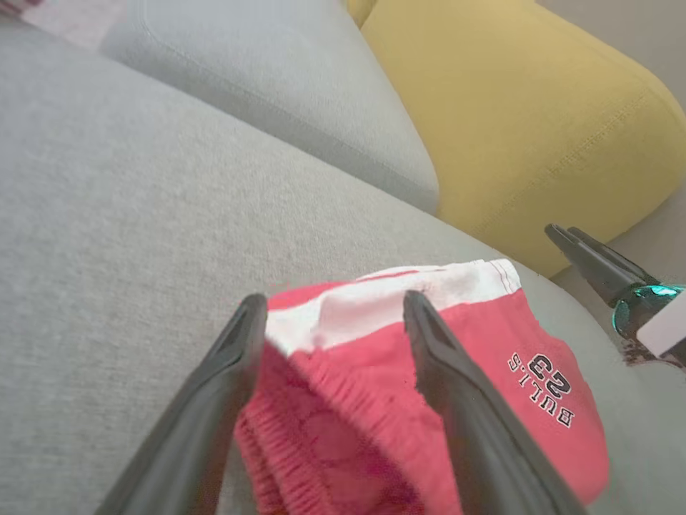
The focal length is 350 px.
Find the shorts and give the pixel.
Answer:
(519, 414)

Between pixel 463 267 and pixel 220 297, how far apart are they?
20.3 cm

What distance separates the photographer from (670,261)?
0.651 meters

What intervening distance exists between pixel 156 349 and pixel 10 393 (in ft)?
0.150

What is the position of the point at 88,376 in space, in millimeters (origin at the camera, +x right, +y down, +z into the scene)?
(-89, 41, 115)

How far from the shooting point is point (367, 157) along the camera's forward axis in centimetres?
54.6

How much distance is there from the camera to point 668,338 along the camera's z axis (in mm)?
218

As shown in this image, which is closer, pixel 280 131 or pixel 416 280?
pixel 416 280

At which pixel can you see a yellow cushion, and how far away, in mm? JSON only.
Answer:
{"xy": [519, 122], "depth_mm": 627}

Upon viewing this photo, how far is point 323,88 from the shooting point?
531 mm

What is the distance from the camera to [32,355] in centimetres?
10.9

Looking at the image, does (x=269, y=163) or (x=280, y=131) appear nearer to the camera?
(x=269, y=163)

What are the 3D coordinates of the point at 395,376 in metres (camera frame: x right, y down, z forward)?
(0.027, 0.062, 0.181)

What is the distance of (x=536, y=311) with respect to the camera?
41.3 centimetres

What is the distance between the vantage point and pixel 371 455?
0.134 metres

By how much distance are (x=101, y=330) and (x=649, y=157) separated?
2.436ft

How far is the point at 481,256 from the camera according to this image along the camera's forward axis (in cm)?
43.5

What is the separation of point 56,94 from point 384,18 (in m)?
1.273

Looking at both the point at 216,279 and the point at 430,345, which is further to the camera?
the point at 216,279
